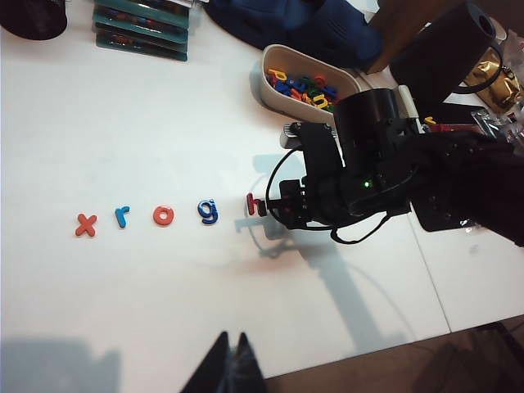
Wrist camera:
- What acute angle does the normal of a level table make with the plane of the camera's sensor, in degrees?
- 55°
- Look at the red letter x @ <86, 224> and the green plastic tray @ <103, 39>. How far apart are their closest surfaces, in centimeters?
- 26.4 centimeters
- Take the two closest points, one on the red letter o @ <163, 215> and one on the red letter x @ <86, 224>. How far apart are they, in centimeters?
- 6.3 centimeters
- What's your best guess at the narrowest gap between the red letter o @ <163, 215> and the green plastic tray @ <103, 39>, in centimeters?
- 25.0 centimeters
